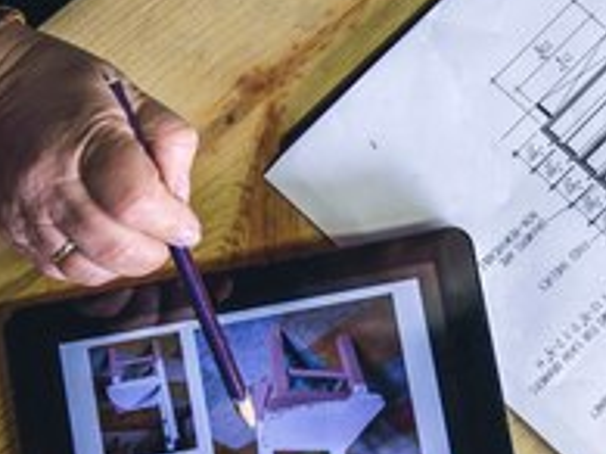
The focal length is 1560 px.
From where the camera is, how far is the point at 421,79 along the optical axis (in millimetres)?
684

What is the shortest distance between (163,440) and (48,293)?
0.08 metres

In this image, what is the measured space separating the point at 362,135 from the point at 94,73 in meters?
0.12

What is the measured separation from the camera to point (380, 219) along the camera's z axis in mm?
677

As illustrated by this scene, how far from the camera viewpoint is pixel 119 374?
67 centimetres

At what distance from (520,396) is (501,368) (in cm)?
1

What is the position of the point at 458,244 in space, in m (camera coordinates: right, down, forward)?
(0.07, 0.01, 0.66)

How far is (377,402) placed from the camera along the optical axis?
66 cm

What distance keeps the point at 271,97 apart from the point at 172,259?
8cm

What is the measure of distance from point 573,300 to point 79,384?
0.21m

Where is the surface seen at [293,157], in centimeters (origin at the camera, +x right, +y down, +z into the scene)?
(0, -3, 69)

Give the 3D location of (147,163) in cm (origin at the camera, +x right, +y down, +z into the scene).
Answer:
(-6, -3, 64)

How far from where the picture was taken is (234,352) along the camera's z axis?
668 millimetres

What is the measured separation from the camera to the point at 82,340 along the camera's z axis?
0.68 metres

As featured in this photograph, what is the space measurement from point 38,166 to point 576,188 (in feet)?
0.74

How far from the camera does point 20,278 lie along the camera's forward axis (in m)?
0.70

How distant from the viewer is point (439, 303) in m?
0.66

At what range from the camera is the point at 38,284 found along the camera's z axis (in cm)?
69
